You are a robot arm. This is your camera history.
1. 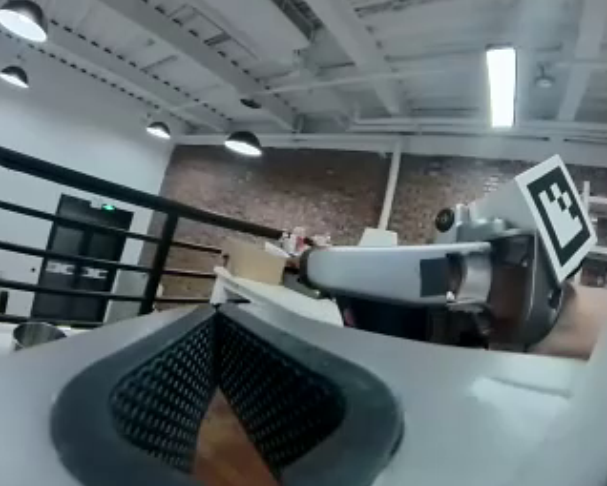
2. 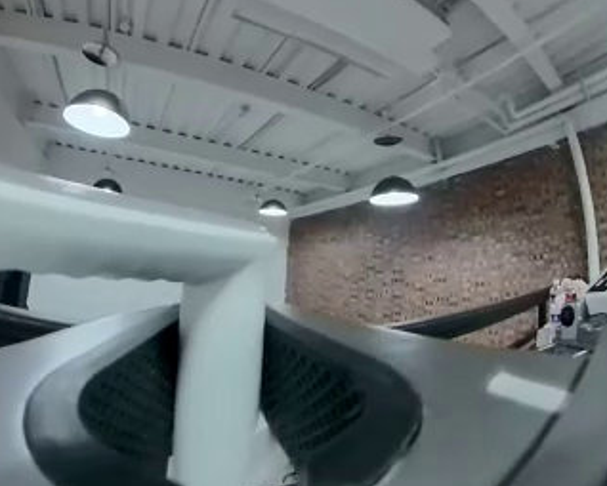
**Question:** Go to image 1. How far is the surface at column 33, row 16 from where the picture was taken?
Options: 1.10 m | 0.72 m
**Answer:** 1.10 m

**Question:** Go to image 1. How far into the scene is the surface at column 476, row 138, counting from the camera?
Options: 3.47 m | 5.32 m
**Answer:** 3.47 m

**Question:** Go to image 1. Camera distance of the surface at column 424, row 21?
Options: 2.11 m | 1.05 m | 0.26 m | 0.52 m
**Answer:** 2.11 m

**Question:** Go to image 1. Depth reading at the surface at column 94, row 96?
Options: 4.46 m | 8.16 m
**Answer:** 4.46 m

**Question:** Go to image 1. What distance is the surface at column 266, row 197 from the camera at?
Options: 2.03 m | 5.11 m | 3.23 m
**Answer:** 5.11 m

